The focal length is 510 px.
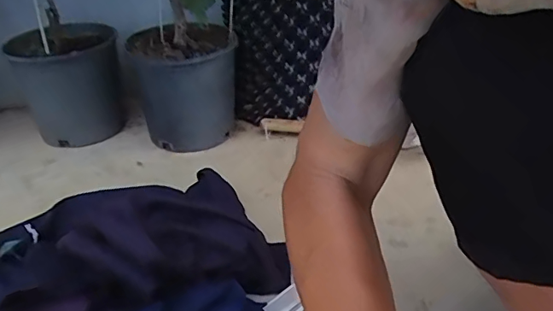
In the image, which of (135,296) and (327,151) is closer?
(327,151)

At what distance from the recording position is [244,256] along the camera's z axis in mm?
644

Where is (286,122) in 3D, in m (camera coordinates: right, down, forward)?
(0.021, -0.070, 1.081)

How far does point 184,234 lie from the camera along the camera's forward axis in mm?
656

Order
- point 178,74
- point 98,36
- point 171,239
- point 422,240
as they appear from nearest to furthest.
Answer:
1. point 171,239
2. point 422,240
3. point 178,74
4. point 98,36

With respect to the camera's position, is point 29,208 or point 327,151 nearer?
point 327,151

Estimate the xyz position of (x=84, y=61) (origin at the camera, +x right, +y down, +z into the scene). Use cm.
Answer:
(-39.7, -19.4, 104.9)

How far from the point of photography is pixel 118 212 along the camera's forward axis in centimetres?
66.3

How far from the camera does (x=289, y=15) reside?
0.978m

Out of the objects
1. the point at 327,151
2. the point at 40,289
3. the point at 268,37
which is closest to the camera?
the point at 327,151

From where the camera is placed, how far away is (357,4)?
271 millimetres

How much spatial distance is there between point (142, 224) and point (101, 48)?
534 millimetres

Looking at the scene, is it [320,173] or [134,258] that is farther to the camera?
[134,258]

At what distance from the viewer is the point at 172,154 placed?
105.2cm

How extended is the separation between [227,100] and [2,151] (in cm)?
49.8

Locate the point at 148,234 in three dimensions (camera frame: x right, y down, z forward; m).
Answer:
(-0.162, 0.101, 0.645)

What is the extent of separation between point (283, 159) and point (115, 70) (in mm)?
455

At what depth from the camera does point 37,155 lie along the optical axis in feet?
3.505

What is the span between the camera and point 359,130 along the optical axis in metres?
0.303

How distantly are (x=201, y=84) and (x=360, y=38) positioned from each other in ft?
2.386

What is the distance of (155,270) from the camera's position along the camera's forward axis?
2.022ft

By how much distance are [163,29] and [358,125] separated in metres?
0.839

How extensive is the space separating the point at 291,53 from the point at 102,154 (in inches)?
17.76
